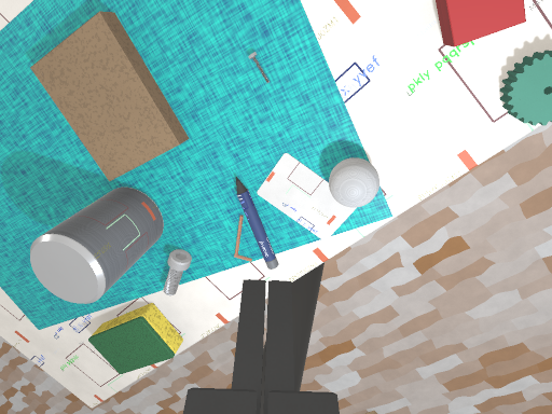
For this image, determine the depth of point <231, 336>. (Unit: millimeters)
It's about 1374mm away.
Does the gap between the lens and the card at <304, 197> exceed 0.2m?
Yep
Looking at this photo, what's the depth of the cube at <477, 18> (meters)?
About 0.225m from the camera.
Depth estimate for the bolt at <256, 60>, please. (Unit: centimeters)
Around 30.1cm.
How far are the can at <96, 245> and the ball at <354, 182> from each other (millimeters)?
I'd say 224mm.
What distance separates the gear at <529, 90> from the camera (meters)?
About 0.254m from the camera.
